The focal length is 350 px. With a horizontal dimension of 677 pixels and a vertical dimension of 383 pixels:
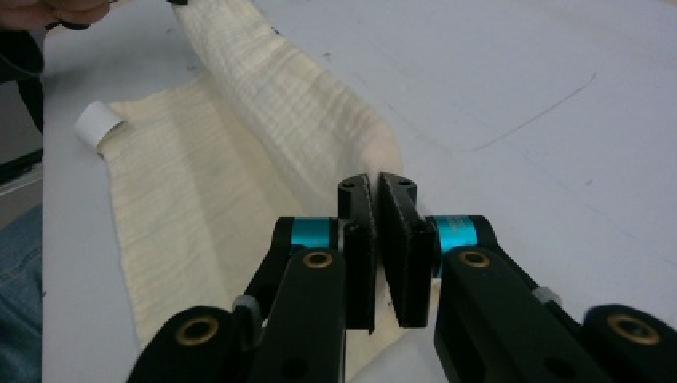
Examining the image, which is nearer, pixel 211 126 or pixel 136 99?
pixel 211 126

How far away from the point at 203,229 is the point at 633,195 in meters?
0.252

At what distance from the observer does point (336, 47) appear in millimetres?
321

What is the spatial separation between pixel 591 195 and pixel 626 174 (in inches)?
1.03

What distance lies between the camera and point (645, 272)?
16.5cm

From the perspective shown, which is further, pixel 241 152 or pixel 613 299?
pixel 241 152

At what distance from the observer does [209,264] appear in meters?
0.208

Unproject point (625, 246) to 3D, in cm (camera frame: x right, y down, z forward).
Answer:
(14.5, 2.8, 17.4)

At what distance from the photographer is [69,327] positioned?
0.656 ft

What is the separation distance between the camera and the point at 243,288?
195mm

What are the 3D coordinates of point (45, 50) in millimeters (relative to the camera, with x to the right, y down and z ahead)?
(-361, -174, 426)

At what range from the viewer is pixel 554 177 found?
0.666ft

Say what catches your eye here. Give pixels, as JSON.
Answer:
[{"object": "cloth", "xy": [264, 104]}]

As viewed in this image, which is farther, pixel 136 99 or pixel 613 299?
pixel 136 99

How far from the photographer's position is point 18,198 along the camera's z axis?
1.279 meters

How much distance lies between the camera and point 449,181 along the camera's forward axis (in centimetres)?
21.4

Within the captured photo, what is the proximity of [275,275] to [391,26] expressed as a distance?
31.3cm

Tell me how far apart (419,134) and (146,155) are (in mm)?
213
